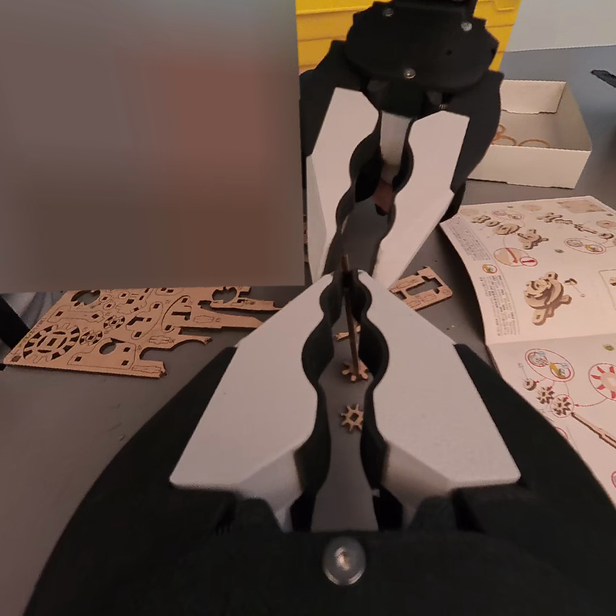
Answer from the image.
- Determine the distance from pixel (383, 177) to pixel (169, 454). Give it in centimetres. Roughly is fine. Spell it out.
- nineteen centimetres
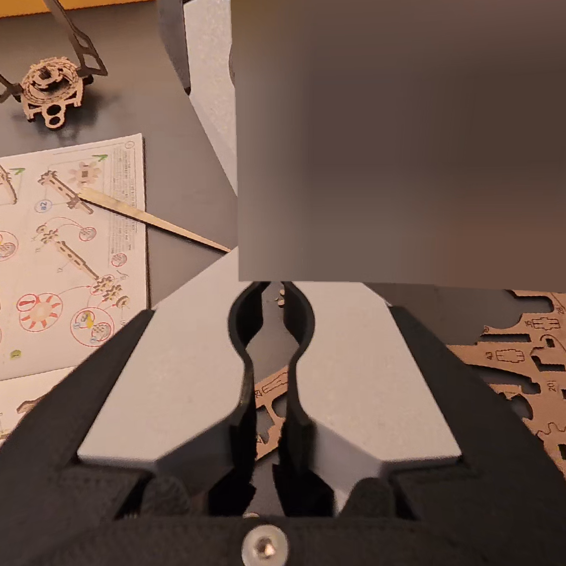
- Determine the distance from pixel (405, 485) to pixel (110, 307). Give it in centimetres. Roughly is fine. Spell it out.
- nineteen centimetres
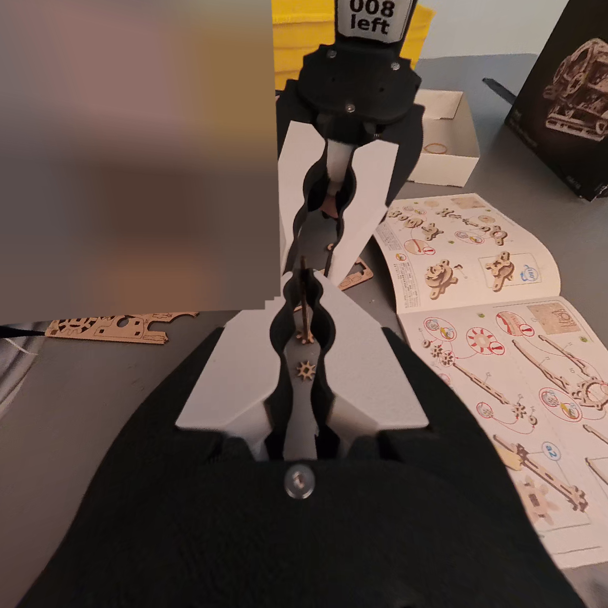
- Determine the distance from pixel (405, 278) to pixel (449, 361). Give it in centimetres. Roughly is fine. Spell it out.
- seven centimetres
